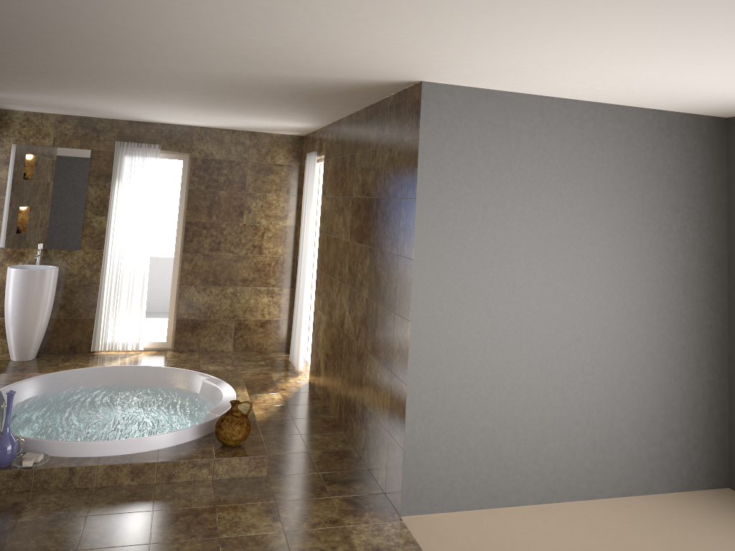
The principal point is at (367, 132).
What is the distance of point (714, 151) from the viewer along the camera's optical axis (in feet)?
14.3

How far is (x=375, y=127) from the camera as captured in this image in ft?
15.2

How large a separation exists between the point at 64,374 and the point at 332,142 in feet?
9.87

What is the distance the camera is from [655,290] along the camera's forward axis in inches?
162

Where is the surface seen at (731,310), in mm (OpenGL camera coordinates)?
(2491, -1214, -4241)

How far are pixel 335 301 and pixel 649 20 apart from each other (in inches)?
146

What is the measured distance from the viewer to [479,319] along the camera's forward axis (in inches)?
147

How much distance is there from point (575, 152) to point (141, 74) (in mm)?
2895

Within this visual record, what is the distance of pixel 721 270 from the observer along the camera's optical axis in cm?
429

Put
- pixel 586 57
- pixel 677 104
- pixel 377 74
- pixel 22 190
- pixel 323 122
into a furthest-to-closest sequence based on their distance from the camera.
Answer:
pixel 22 190 > pixel 323 122 > pixel 677 104 > pixel 377 74 > pixel 586 57

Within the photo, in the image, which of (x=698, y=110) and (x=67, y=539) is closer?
(x=67, y=539)

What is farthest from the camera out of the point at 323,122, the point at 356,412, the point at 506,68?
the point at 323,122

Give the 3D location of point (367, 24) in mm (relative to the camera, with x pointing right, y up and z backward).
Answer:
(-2, 464, -2663)

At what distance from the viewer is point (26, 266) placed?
6397 millimetres

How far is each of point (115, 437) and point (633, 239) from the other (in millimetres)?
3699

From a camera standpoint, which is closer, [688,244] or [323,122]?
[688,244]

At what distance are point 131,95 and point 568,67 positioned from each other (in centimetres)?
350

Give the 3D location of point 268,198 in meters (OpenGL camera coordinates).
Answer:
(-1.16, -0.76, -7.23)

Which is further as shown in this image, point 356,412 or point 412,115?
point 356,412

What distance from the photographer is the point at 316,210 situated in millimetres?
7150

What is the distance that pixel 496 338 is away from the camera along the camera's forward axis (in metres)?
3.76

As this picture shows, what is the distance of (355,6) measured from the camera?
2.43 meters

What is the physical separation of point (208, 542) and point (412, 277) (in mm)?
1694
